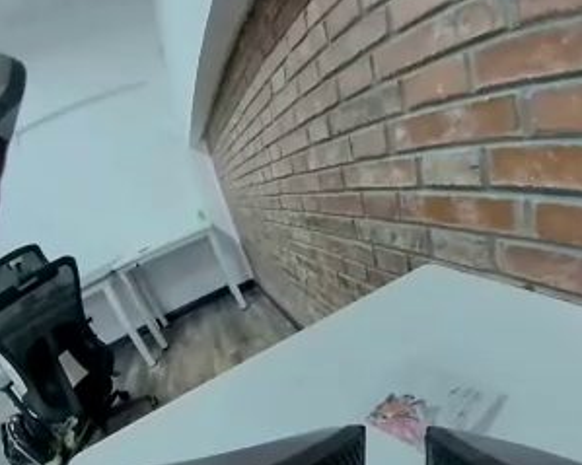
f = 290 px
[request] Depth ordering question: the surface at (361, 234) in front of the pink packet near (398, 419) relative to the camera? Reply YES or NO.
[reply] NO.
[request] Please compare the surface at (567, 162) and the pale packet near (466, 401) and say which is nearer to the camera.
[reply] The pale packet near (466, 401) is nearer.
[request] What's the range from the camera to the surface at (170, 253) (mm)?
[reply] Approximately 2731 mm.
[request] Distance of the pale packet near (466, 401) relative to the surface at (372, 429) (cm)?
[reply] Roughly 7.9 cm in a straight line.
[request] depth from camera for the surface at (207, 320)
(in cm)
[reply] About 257.5 cm from the camera.
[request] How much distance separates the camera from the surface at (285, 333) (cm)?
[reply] It's roughly 190.4 cm from the lens.
